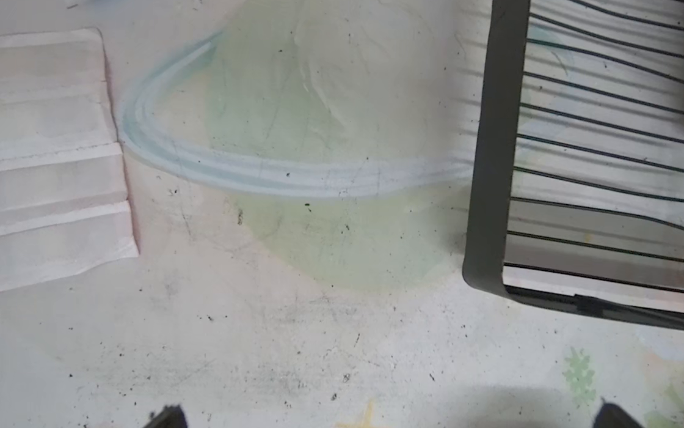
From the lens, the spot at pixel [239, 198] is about 9.3 inches away.
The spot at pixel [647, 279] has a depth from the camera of 10.0 inches.
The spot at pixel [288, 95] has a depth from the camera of 9.4 inches.
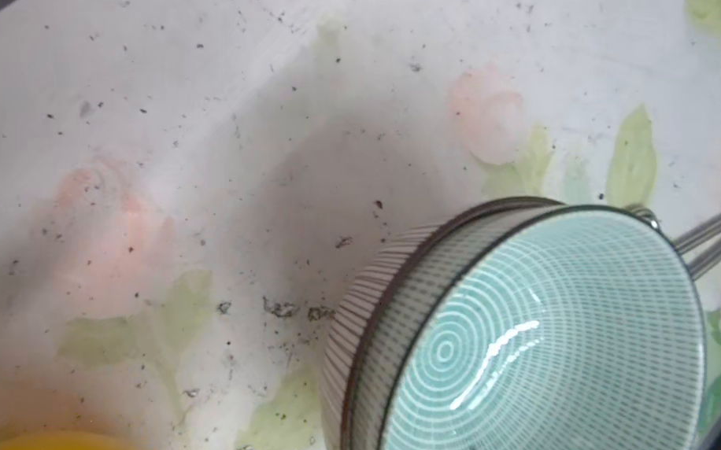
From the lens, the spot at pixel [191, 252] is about 6.9 inches away.
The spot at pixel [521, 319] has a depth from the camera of 8.1 inches.
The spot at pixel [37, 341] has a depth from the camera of 5.9 inches.
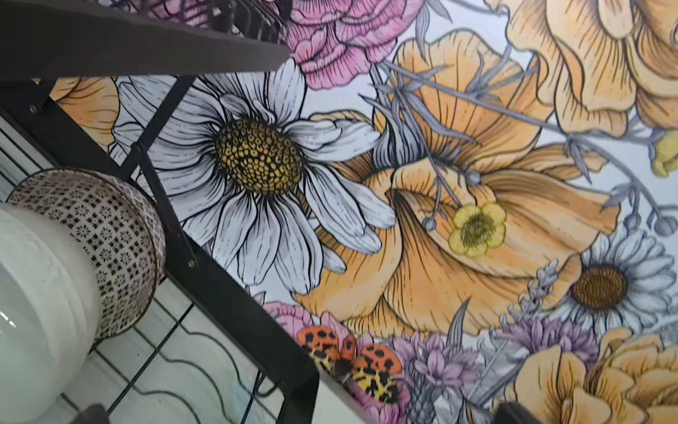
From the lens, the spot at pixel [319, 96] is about 16.1 inches away.
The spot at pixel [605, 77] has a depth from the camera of 15.2 inches.
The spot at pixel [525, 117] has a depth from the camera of 15.8 inches.
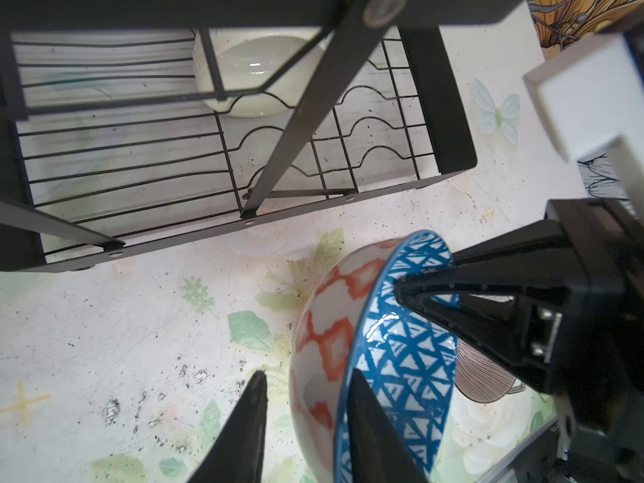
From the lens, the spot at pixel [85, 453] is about 8.3 inches away.
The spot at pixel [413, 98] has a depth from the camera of 14.7 inches.
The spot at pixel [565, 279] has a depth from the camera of 4.3 inches.
